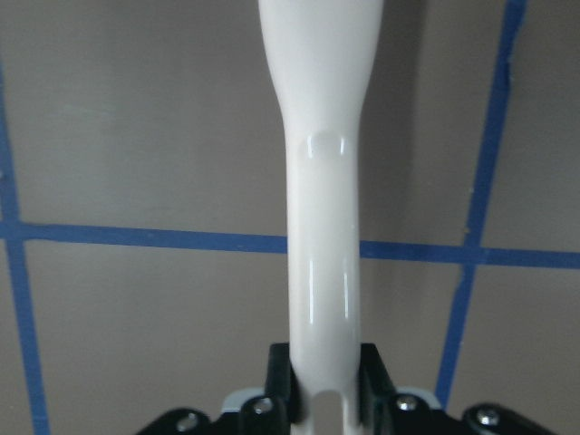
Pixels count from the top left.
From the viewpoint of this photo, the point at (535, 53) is 19.9 centimetres away.
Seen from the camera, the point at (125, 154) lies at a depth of 20.7 centimetres.
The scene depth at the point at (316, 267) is 13.7 centimetres.
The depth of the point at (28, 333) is 23.5 centimetres.
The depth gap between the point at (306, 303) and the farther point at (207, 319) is 9.7 centimetres.
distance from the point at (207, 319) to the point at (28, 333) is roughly 10.1 centimetres
